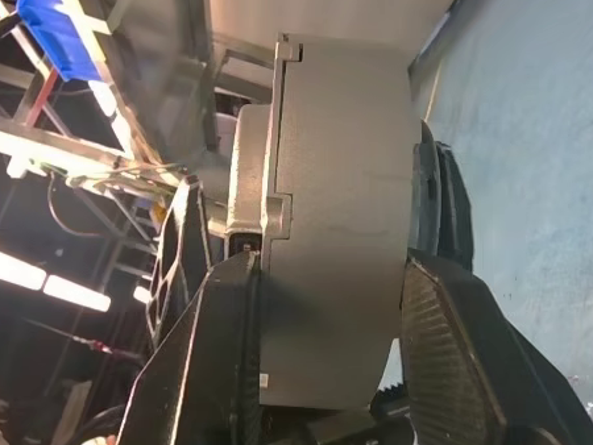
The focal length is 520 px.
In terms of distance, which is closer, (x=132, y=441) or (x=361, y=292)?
(x=132, y=441)

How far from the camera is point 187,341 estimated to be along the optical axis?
0.234 feet

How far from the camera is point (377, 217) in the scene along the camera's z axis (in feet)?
0.30

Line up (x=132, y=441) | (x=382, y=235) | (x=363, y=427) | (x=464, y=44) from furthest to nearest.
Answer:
(x=464, y=44) > (x=363, y=427) > (x=382, y=235) > (x=132, y=441)

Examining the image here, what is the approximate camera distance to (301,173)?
0.09 metres

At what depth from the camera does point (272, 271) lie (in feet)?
0.30

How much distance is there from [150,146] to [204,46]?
22.2 cm

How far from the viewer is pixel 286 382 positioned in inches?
4.09

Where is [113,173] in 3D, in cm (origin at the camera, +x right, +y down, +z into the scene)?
(-31.9, -8.6, 89.2)

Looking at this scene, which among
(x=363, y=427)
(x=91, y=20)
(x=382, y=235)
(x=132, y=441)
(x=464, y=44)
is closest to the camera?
(x=132, y=441)

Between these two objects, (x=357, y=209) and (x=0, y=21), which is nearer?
(x=357, y=209)

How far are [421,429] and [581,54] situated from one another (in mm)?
333

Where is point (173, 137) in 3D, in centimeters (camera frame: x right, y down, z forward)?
(-21.8, -15.1, 91.0)

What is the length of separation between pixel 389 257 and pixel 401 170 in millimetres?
15

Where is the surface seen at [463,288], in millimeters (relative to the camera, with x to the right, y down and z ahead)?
(25, 10, 79)

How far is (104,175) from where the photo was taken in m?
0.89

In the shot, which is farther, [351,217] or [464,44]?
[464,44]

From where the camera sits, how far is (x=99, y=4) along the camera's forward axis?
1.627 ft

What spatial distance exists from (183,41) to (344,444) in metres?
0.82

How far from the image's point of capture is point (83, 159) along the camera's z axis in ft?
2.83

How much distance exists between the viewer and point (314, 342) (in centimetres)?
9.8

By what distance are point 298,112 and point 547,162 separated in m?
0.29
